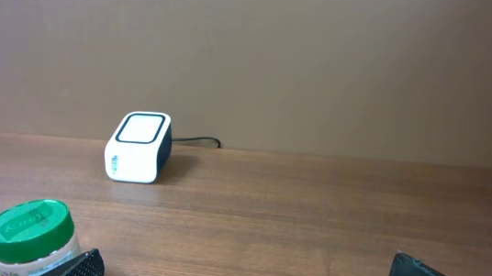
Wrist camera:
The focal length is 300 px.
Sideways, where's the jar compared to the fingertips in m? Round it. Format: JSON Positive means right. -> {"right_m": -0.18}
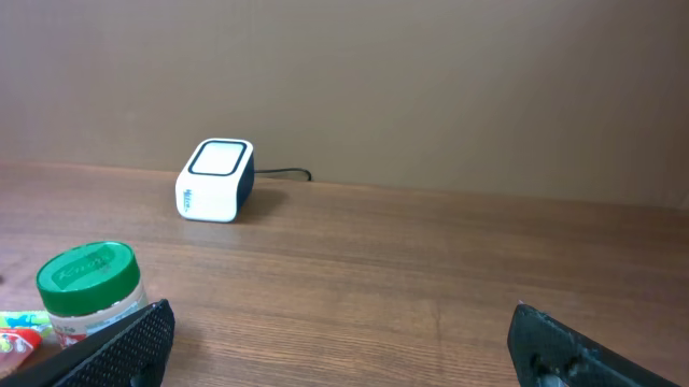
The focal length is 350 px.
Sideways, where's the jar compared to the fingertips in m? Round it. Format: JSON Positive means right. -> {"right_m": -0.18}
